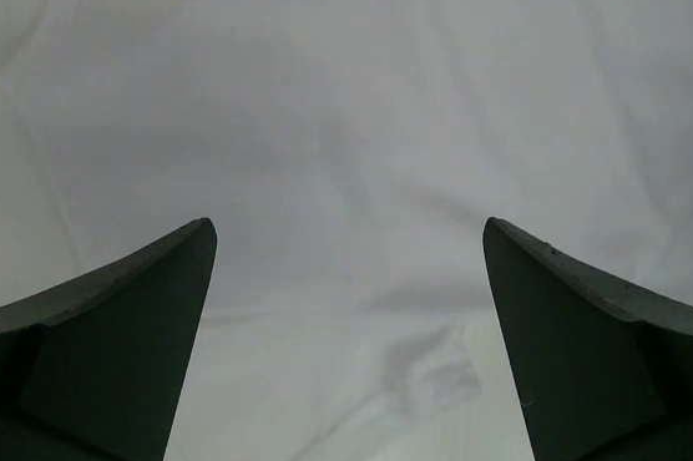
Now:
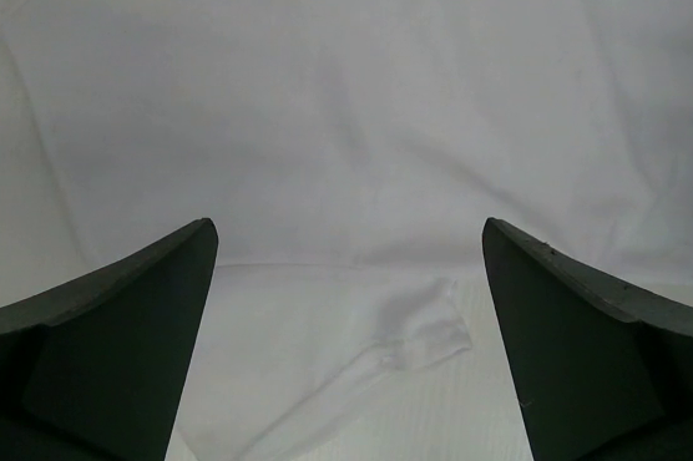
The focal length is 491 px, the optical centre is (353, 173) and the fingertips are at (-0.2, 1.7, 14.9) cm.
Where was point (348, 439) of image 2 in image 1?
out of view
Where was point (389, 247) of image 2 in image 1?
[394, 293]
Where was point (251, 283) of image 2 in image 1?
[256, 331]
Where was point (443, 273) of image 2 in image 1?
[450, 318]
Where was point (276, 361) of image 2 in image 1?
[283, 407]
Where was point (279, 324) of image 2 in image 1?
[285, 370]
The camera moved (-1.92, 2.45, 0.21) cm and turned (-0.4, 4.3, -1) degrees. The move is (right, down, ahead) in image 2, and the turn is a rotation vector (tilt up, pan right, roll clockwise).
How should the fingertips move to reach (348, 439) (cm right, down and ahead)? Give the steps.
Match in image 1: out of view, so can't triangulate
Estimated depth ≈ 28.2 cm
Right of the camera = (x - centre x) * depth / focal length = (348 - 353) * 28.2 / 491 = -0.3 cm
Down from the camera = (y - centre y) * depth / focal length = (439 - 173) * 28.2 / 491 = 15.3 cm
From the fingertips = (right, down, depth) - fingertips = (-0.3, 15.3, 28.2) - (-0.2, 1.7, 14.9) = (-0.1, 13.6, 13.3) cm
Between the fingers? no
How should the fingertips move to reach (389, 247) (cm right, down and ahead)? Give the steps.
Match in image 1: (394, 293)
Lens distortion: small
Corrected for the turn = (394, 293) rotated by (0.4, -4.3, 1) degrees = (355, 289)
Shift in y = 289 - 247 = 42 px
Pixels from centre = 289 - 173 = 116 px
Depth = (focal length * move down - pixels from centre * move ahead) / shift = (491 * 2.45 - 116 * 0.21) / 42 = (1202.95 - 24.36) / 42 = 1178.59 / 42 = 28.1 cm
Right of the camera = (x - centre x) * depth / focal length = (389 - 353) * 28.1 / 491 = 2.1 cm
Down from the camera = (y - centre y) * depth / focal length = (247 - 173) * 28.1 / 491 = 4.2 cm
From the fingertips = (right, down, depth) - fingertips = (2.1, 4.2, 28.1) - (-0.2, 1.7, 14.9) = (2.3, 2.5, 13.2) cm
Between the fingers? no
